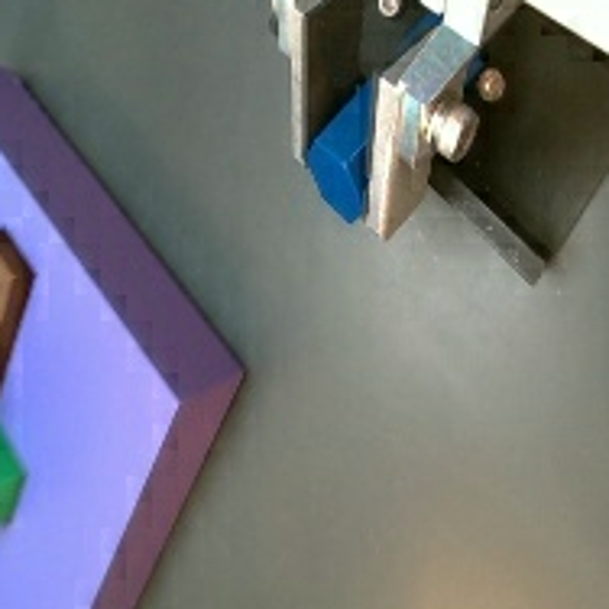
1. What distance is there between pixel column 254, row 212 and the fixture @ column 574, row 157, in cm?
14.8
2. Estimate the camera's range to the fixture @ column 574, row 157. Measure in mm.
182
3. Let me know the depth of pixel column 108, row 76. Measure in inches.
11.8
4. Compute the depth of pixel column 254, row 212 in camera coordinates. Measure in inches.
10.2
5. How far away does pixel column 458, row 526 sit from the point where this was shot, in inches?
8.8
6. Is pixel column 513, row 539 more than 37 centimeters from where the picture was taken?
no
